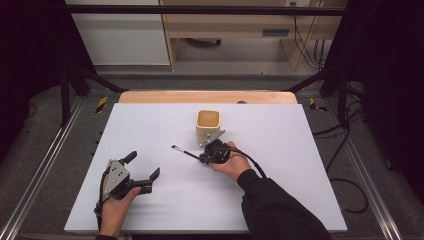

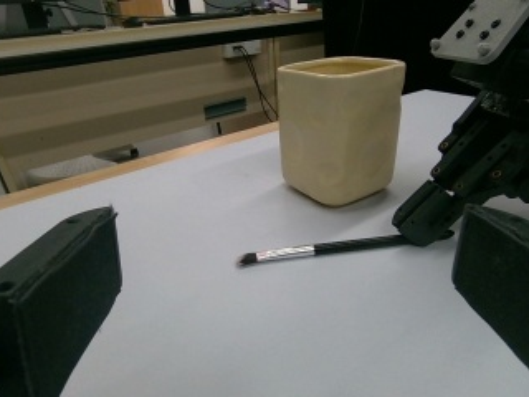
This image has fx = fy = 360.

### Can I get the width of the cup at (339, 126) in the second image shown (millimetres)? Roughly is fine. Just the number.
96

